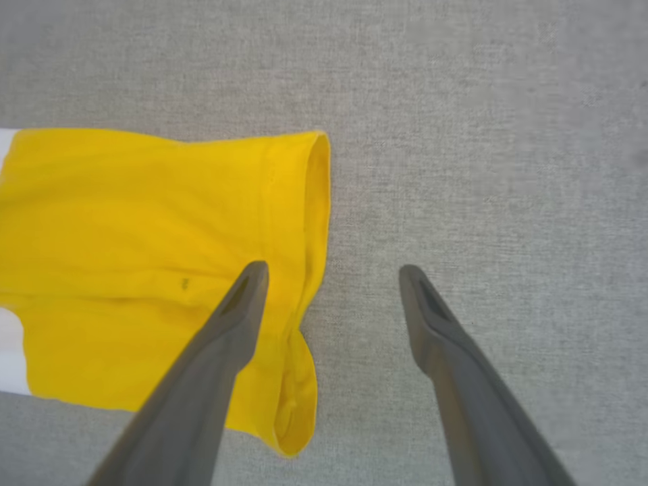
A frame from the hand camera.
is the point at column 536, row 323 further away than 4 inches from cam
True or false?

true

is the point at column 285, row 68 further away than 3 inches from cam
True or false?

true

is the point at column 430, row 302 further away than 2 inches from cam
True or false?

true

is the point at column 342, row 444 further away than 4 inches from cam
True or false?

true

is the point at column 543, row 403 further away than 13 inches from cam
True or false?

false

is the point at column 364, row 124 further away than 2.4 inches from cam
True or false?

true

